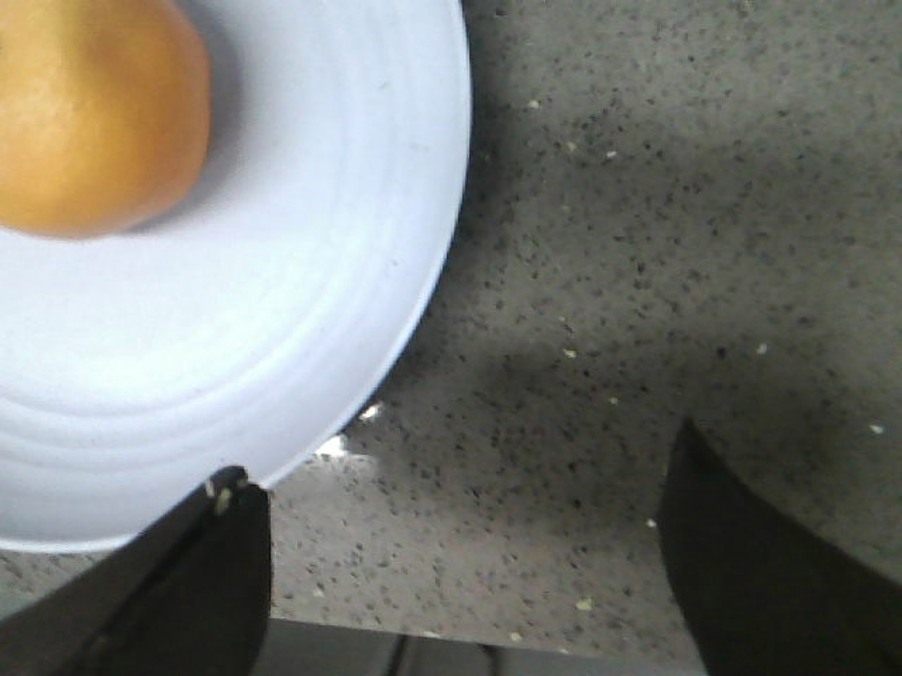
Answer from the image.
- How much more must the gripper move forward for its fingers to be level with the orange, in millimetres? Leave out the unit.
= 68
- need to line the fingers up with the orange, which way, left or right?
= left
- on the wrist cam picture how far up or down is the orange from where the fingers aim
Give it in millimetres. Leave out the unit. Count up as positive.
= +67
